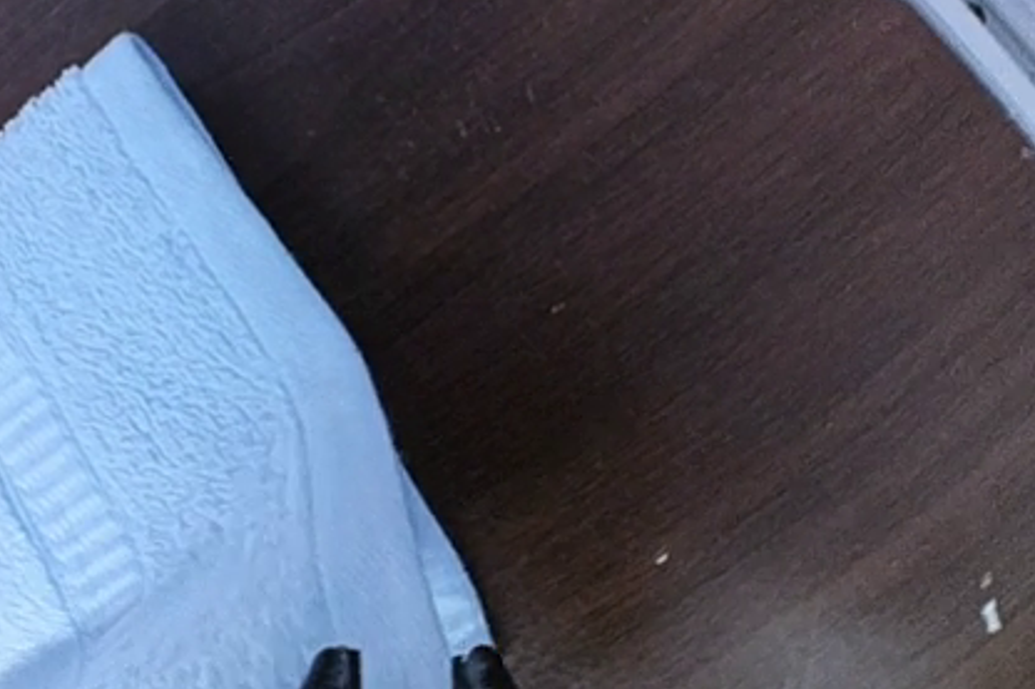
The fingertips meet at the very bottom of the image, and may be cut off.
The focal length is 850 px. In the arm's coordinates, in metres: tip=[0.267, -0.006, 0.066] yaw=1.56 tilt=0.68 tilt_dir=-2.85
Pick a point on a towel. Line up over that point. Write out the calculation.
Towel: pixel (11, 558)
Where the gripper would land: (480, 594)
Gap right in the picture ≈ -0.099 m
Gap up in the picture ≈ 0.001 m
Picture right, in the arm's axes = (cos(yaw), sin(yaw)) = (cos(1.56), sin(1.56)) = (0.011, 1.000)
Picture up, in the arm's axes = (-sin(yaw), cos(yaw)) = (-1.000, 0.011)
Move = gap right × picture right + gap up × picture up = -0.099 × (0.011, 1.000) + 0.001 × (-1.000, 0.011) = (-0.002, -0.099) m
New position = tip + move = (0.267, -0.006) + (-0.002, -0.099) = (0.265, -0.105) m
Distance to move = √((-0.002)² + (-0.099)²) = 0.099 m
Already lined up (within 0.02 m)? 0.099 ≥ 0.02, so no
